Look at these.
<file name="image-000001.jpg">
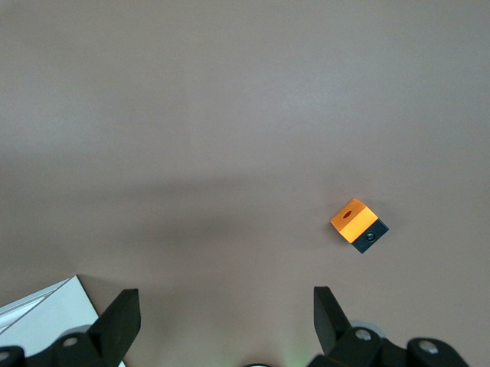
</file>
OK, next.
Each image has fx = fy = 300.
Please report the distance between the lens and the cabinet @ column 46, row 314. About 559 mm from the camera.
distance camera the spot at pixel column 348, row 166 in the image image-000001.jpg Looks like 613 mm.
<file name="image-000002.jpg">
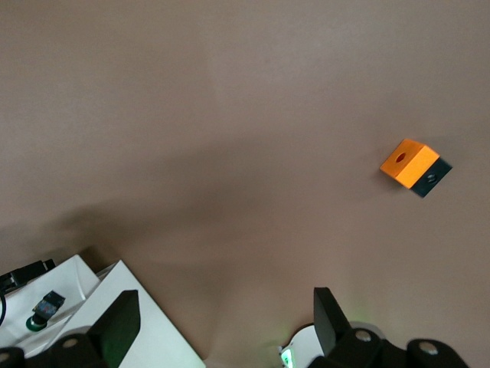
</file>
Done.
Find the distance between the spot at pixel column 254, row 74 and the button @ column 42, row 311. I'd say 572 mm.
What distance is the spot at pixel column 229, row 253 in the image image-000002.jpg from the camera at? About 652 mm.
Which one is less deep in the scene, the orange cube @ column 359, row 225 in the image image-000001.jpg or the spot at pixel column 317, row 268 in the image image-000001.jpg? The nearer one is the orange cube @ column 359, row 225 in the image image-000001.jpg.
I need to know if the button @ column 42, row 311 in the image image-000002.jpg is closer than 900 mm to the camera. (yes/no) Yes
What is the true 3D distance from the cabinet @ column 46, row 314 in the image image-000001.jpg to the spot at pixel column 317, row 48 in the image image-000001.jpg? Roughly 731 mm in a straight line.
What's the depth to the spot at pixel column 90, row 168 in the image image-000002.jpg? Looks like 608 mm.
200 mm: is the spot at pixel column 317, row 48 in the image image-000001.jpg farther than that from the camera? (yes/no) Yes
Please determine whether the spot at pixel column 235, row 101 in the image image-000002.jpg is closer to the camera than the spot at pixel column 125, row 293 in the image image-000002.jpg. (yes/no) No
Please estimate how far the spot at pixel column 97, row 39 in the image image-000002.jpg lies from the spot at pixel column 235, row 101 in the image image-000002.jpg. roughly 274 mm
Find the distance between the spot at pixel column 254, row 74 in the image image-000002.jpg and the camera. 537 mm, roughly.
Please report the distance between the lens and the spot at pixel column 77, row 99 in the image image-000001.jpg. Close to 611 mm.
